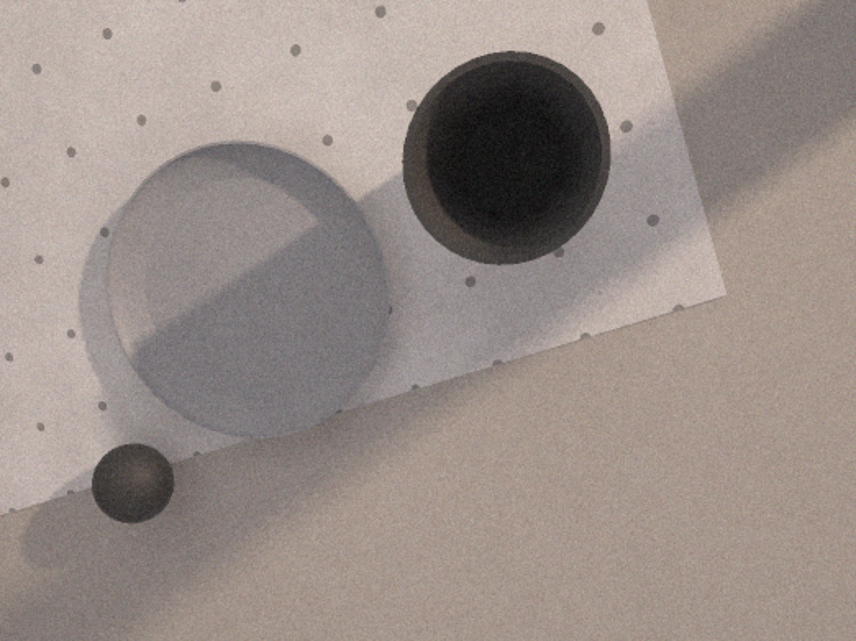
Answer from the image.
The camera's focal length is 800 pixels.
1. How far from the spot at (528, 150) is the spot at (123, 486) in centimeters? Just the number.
25
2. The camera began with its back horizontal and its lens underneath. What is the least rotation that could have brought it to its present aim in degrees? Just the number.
12
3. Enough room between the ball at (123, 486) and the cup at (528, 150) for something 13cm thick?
Yes.
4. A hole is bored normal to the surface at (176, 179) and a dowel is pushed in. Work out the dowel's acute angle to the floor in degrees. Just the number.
63
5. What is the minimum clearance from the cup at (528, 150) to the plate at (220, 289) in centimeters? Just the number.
4
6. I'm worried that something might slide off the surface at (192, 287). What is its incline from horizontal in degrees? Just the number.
0
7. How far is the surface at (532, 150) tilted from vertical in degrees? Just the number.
90
